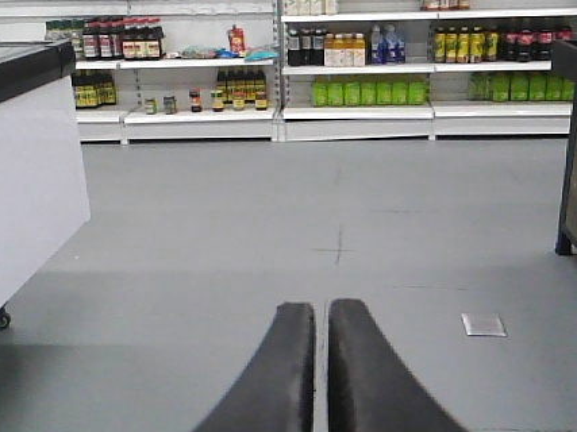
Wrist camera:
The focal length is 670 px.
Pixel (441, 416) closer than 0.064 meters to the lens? no
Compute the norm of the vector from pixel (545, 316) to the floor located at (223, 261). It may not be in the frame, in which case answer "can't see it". 1.11 meters
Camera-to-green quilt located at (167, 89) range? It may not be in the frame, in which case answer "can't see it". can't see it
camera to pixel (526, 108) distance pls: 3.87 meters
